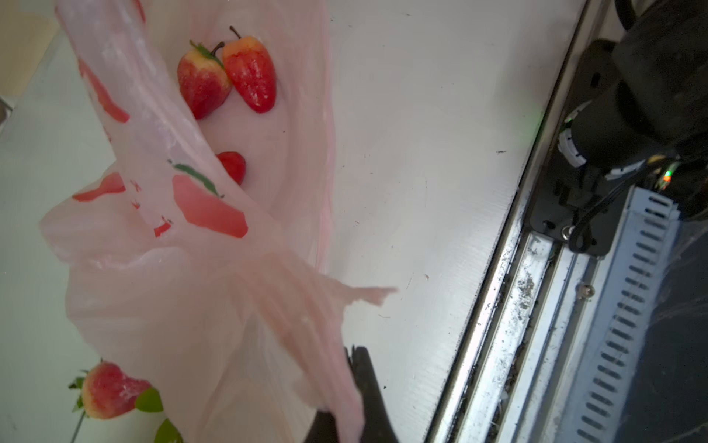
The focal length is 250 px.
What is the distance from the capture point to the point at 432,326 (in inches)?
9.52

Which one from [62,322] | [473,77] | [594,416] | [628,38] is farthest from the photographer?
[62,322]

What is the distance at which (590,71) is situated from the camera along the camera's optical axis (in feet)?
0.800

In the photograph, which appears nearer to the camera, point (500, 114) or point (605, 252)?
point (605, 252)

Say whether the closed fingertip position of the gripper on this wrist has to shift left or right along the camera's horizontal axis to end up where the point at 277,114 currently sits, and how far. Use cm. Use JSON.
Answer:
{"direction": "left", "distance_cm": 9.2}

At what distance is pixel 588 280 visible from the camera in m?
0.224

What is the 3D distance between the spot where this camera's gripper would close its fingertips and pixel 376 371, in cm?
17.5

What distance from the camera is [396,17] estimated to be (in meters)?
0.294

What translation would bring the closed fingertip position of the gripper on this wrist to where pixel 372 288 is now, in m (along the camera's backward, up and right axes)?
(-0.161, -0.014, 0.020)

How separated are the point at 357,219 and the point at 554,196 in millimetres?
189

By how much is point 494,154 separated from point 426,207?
8.7 cm

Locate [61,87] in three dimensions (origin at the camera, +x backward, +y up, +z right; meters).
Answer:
(-0.370, 0.188, -0.440)

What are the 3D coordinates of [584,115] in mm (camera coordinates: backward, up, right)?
(-210, 85, 196)

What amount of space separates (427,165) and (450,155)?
26 millimetres

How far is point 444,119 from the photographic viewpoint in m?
0.268

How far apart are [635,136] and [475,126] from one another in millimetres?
118

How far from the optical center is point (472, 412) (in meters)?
0.225

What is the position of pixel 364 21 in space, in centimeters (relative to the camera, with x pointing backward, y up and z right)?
(-30.0, 22.8, 1.3)

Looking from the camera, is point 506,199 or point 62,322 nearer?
point 506,199

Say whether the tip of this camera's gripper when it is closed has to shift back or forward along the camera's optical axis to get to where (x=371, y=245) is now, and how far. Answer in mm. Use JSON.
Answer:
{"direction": "forward", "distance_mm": 167}

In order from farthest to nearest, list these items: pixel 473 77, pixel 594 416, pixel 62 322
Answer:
pixel 62 322
pixel 473 77
pixel 594 416

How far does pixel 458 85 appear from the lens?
0.271 m

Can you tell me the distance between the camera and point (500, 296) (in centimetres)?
24.1

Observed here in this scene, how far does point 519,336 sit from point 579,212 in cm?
11.9

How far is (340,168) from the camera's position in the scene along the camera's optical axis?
0.278 meters

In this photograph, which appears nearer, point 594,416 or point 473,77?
point 594,416

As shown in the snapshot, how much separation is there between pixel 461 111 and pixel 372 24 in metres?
0.148
